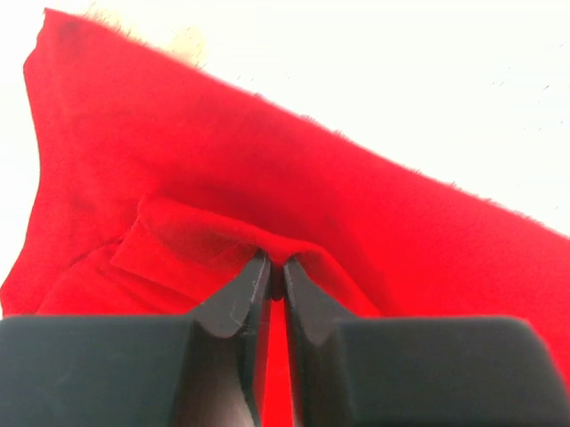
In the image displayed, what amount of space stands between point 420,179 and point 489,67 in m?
0.06

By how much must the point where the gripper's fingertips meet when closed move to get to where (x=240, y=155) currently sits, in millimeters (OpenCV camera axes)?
(-18, -49, 25)

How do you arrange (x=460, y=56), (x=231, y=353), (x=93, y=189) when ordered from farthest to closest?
1. (x=93, y=189)
2. (x=460, y=56)
3. (x=231, y=353)

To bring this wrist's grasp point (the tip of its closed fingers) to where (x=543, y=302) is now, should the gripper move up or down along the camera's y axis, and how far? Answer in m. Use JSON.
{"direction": "down", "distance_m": 0.026}

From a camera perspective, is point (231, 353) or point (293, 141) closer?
point (231, 353)

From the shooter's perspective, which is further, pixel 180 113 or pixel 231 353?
pixel 180 113

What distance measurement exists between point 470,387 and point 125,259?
18.9 centimetres

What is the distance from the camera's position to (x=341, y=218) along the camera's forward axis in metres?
0.18

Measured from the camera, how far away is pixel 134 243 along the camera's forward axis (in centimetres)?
18.7

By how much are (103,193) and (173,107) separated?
6.1cm

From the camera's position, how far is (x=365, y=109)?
0.571ft

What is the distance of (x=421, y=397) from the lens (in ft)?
0.10

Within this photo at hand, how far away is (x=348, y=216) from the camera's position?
6.91 inches

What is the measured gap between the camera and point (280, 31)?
16.8 centimetres

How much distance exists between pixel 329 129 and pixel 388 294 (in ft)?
0.29

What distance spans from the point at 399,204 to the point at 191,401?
153 mm

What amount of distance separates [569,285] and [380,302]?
0.09 m

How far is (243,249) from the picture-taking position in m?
0.17

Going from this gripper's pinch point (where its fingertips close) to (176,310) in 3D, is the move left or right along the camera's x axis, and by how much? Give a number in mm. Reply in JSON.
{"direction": "left", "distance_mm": 54}

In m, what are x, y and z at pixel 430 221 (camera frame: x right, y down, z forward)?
(0.076, 0.002, 0.174)

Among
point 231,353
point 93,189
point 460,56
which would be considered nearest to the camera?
point 231,353

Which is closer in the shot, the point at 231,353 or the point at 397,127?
the point at 231,353

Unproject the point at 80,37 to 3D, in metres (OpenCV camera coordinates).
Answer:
(-0.099, -0.090, 0.173)

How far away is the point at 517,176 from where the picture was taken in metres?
0.17

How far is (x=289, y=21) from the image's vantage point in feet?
0.55

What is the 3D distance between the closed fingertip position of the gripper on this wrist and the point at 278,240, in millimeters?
22

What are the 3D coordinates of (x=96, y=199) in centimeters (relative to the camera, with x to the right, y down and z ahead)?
(-9.9, -0.9, 19.0)
